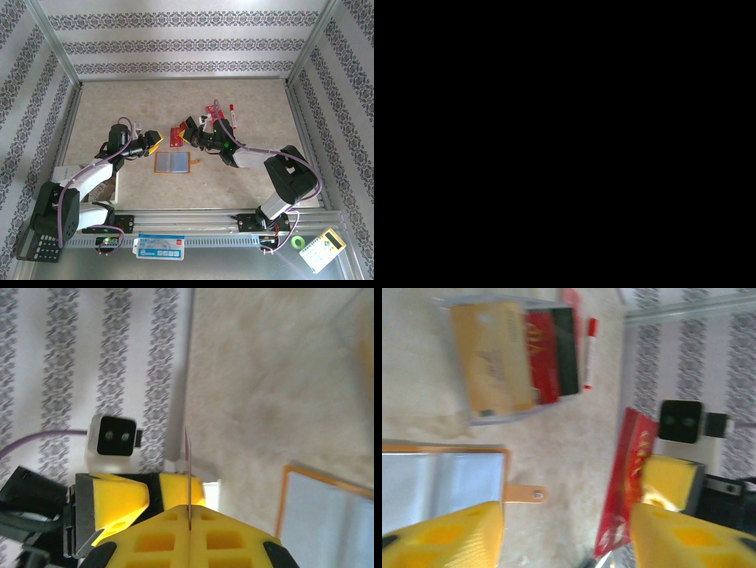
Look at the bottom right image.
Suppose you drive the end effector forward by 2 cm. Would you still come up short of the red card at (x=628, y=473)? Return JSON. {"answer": true}
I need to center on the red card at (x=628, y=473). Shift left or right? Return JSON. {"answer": "right"}
